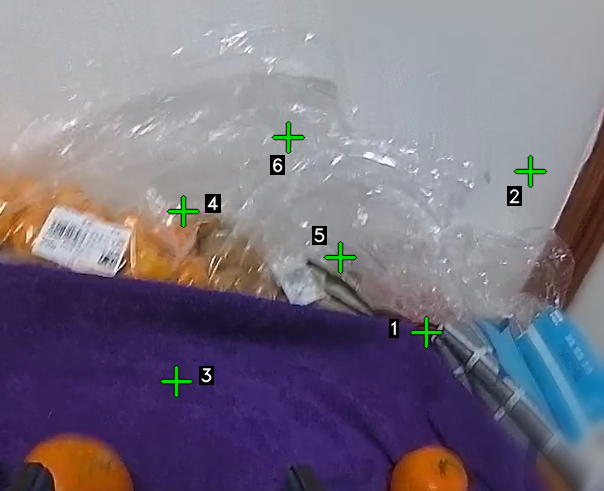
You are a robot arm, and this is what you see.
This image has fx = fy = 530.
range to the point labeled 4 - 38 cm
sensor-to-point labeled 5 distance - 42 cm
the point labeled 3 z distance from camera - 26 cm
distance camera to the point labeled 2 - 64 cm
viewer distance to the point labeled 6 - 44 cm
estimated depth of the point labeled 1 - 41 cm
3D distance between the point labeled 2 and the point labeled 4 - 48 cm
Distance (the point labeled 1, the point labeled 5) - 9 cm
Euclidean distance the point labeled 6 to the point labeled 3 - 25 cm
